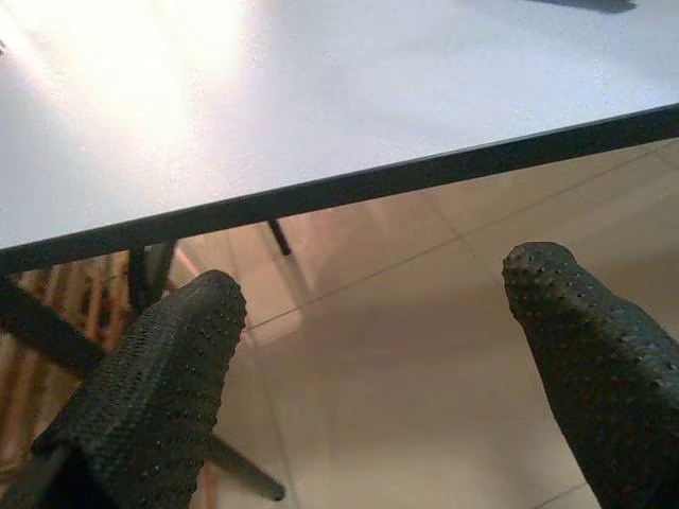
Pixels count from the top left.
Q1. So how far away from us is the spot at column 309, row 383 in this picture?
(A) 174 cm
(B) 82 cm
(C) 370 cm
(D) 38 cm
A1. B

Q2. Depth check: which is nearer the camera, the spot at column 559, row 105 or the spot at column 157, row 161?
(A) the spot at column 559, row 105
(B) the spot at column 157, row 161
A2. A

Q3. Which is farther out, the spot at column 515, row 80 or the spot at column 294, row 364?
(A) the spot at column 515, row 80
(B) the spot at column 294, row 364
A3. B

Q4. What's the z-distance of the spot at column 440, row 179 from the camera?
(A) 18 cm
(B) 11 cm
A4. A

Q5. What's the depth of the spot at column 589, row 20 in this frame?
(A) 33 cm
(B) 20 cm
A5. B

